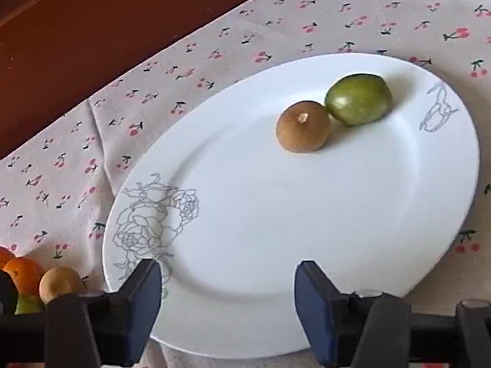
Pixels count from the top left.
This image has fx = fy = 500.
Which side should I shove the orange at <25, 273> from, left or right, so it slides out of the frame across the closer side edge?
right
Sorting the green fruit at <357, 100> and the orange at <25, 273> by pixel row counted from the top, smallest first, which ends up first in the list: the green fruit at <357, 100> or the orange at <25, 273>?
the green fruit
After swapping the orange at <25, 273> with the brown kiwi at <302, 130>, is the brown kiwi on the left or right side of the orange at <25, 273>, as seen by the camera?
left
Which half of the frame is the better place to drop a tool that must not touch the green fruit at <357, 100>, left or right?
left
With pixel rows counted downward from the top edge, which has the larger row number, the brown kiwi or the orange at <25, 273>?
the orange
